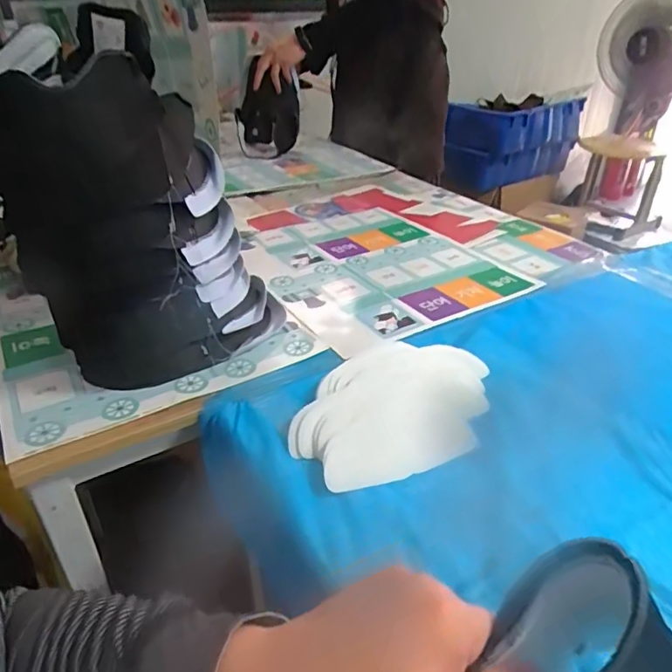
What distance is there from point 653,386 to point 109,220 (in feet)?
2.167

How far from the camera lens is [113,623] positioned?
30.9 centimetres

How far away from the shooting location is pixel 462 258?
100.2 cm

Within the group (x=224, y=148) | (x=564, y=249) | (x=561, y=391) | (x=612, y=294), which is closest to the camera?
(x=561, y=391)

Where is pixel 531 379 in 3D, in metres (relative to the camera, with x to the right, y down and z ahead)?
(0.254, 0.056, 0.698)

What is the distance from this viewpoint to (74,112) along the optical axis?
0.416 m

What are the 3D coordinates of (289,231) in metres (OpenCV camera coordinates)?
(-0.096, -0.215, 1.110)

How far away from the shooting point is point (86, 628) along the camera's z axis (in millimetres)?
310

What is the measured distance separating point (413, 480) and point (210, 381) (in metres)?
0.285

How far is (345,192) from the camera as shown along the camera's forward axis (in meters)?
1.364

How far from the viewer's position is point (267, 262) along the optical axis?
1.018m

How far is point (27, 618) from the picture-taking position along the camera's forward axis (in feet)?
1.056

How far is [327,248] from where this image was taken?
42.30 inches

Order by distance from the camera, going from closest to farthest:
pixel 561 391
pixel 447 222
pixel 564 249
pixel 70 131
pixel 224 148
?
1. pixel 70 131
2. pixel 561 391
3. pixel 564 249
4. pixel 447 222
5. pixel 224 148

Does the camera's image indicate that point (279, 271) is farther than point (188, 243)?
Yes

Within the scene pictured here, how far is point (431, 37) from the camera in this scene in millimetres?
1738

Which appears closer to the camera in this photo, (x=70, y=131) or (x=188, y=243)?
(x=70, y=131)

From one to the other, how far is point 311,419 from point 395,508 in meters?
0.133

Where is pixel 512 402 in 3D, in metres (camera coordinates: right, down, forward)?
(0.216, 0.082, 0.659)

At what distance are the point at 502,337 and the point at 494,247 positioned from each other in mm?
346

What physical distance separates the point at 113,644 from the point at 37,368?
476mm

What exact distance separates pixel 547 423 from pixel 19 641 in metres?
0.537
